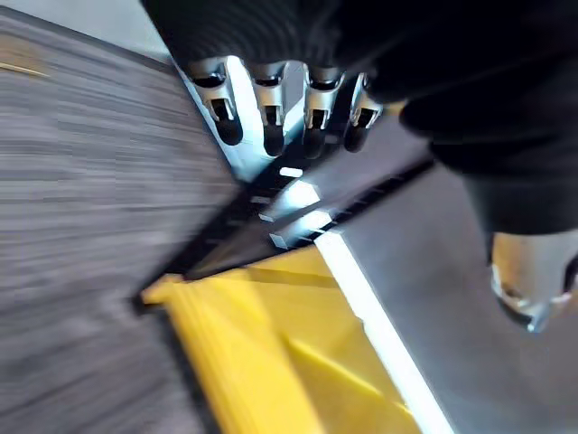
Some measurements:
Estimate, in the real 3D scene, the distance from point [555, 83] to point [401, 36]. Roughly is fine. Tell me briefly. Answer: It's about 36mm.
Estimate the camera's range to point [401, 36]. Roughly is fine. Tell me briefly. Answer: Estimated at 56mm.
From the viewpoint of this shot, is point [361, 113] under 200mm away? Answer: yep
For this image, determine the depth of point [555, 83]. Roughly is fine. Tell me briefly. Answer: Somewhere near 61mm.
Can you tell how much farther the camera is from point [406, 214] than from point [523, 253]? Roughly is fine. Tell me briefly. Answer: The gap is 243mm.
